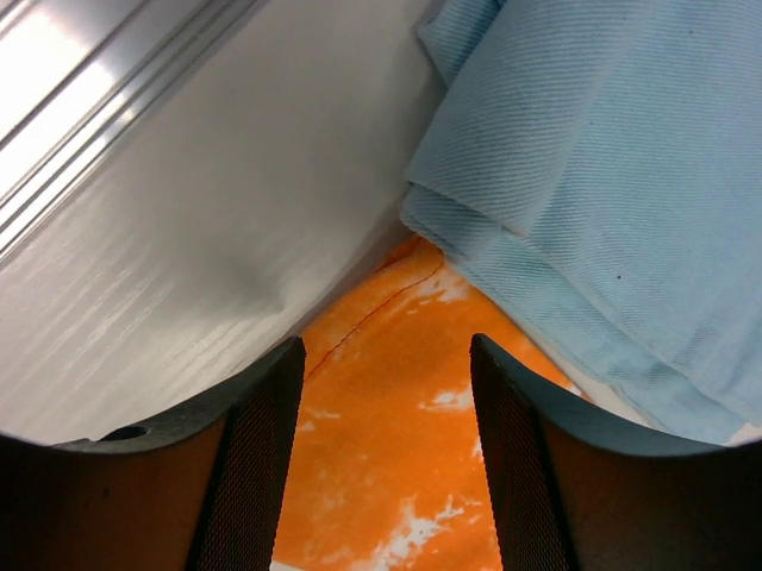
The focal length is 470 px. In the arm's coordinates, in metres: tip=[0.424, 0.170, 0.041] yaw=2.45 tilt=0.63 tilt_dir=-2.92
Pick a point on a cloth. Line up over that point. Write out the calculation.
Cloth: at (586, 173)
Spot straight below the gripper: (355, 313)
Gap right in the picture ≈ 0.076 m
Gap up in the picture ≈ 0.049 m
Picture right, in the arm's axes = (cos(yaw), sin(yaw)) = (cos(2.45), sin(2.45)) = (-0.770, 0.638)
Picture up, in the arm's axes = (-sin(yaw), cos(yaw)) = (-0.638, -0.770)
Move = gap right × picture right + gap up × picture up = 0.076 × (-0.770, 0.638) + 0.049 × (-0.638, -0.770) = (-0.090, 0.011) m
New position = tip + move = (0.424, 0.170) + (-0.090, 0.011) = (0.334, 0.181) m
Distance to move = √((-0.090)² + 0.011²) = 0.091 m
Lined up already (within 0.02 m)? 0.091 ≥ 0.02, so no
